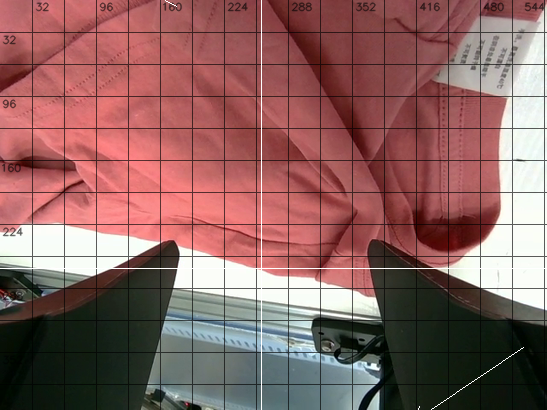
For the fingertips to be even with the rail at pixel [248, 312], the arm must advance 2.4 inches.
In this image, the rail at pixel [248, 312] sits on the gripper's left.
